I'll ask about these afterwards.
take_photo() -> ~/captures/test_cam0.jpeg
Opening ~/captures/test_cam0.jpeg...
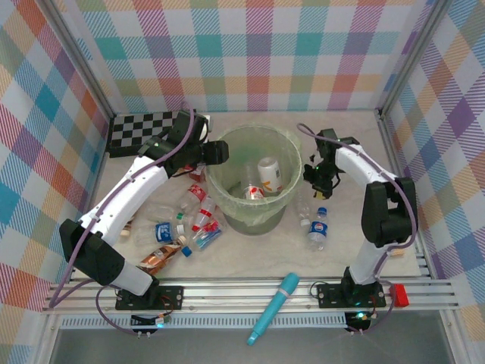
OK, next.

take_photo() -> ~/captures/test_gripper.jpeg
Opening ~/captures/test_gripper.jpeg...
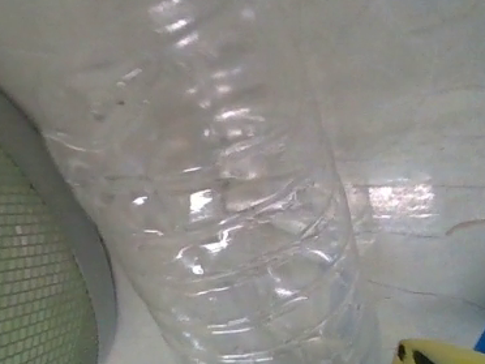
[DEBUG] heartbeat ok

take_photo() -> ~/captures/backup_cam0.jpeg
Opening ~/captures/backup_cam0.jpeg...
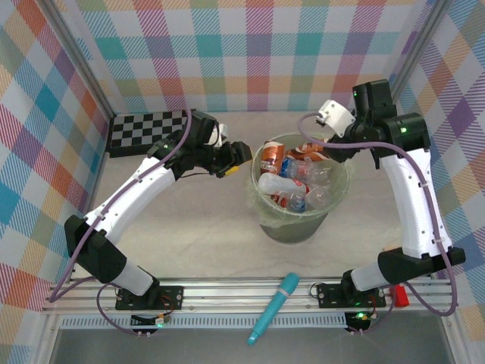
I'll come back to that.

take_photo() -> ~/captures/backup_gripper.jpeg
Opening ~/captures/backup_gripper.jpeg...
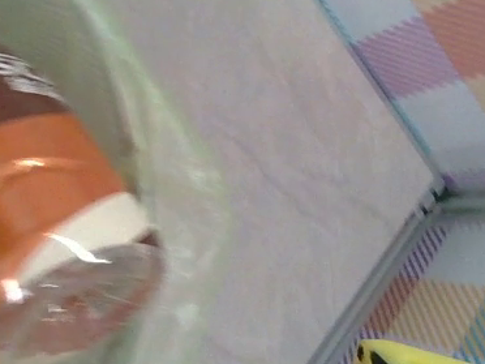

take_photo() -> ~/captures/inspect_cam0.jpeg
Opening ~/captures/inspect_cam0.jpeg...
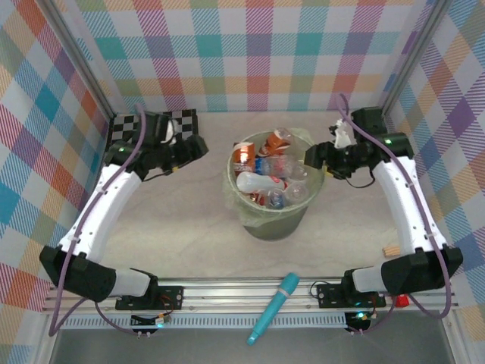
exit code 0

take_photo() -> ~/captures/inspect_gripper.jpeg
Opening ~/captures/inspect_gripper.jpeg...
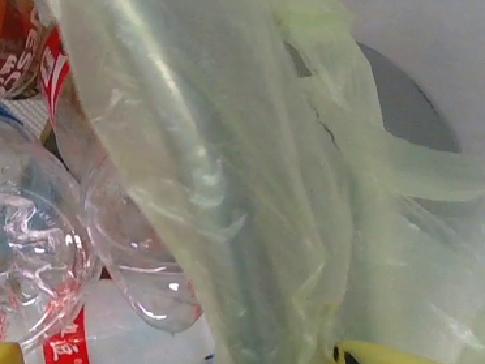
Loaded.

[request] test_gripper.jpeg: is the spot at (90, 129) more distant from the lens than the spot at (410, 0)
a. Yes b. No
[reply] a.
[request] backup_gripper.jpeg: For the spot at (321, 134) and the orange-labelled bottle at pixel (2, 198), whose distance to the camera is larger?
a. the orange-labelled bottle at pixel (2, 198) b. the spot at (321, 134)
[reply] b.
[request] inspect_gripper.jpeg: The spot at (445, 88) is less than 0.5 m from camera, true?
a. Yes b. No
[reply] a.
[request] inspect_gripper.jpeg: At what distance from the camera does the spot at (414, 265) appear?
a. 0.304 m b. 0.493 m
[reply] a.
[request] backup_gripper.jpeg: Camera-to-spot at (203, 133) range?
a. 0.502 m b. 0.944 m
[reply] a.
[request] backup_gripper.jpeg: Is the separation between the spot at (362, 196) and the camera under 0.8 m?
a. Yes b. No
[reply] a.
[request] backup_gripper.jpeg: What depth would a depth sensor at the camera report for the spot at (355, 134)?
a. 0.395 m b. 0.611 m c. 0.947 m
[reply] b.
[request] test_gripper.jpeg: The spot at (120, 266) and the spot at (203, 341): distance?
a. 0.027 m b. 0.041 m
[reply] b.
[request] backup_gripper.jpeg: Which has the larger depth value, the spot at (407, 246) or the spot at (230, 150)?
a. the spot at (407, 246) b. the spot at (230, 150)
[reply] a.
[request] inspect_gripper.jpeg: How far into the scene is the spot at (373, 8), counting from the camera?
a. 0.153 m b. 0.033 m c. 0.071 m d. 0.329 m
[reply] d.
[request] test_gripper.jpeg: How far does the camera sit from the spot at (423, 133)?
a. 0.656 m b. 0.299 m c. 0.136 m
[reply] c.
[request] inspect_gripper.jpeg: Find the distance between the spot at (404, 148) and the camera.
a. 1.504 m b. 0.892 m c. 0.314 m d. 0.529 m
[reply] c.
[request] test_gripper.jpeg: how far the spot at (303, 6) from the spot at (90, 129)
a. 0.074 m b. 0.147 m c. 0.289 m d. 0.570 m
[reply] a.
